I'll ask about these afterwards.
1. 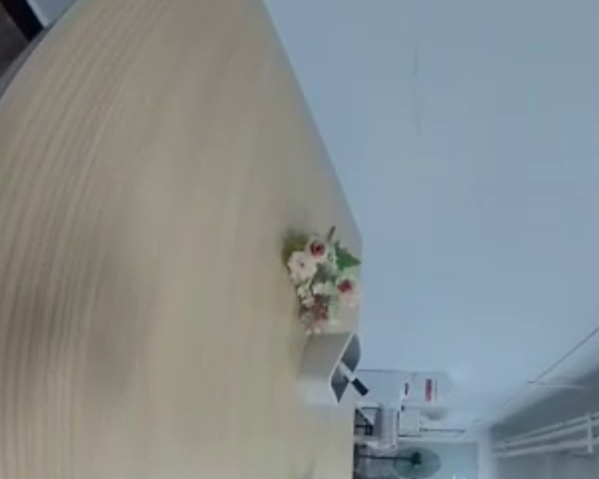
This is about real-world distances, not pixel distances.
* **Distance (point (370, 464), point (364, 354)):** 2791 mm.
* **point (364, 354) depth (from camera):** 2129 mm.
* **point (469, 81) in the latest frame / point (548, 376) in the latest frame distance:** 2640 mm.
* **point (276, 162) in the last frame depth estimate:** 484 mm.
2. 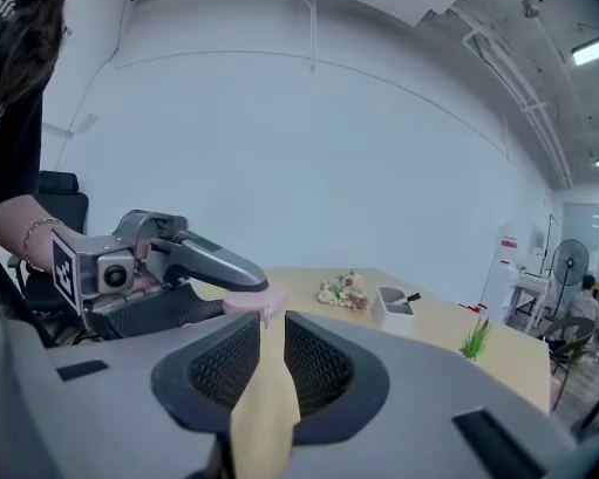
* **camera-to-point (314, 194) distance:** 1057 mm.
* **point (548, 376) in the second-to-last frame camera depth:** 1904 mm.
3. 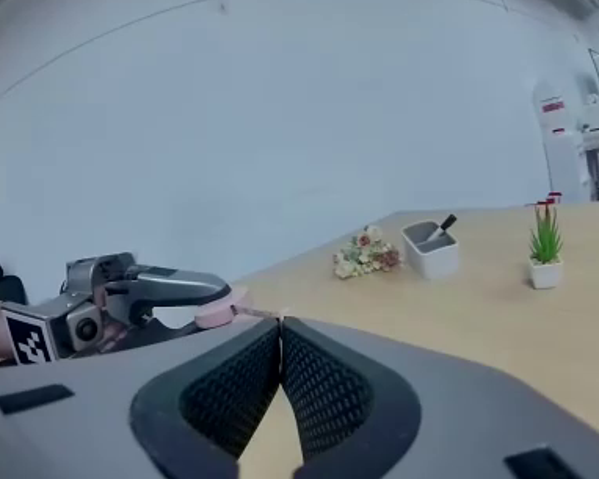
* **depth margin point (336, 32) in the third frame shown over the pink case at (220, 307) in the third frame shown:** 810 mm.
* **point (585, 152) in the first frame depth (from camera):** 675 mm.
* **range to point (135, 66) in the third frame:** 826 mm.
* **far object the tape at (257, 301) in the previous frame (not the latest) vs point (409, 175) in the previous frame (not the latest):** Point (409, 175) in the previous frame (not the latest).
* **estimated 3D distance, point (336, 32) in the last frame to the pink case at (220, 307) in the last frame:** 1454 mm.
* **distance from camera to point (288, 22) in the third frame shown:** 939 mm.
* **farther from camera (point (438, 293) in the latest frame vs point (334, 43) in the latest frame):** Point (334, 43) in the latest frame.
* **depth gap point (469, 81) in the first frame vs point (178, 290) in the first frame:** 408 mm.
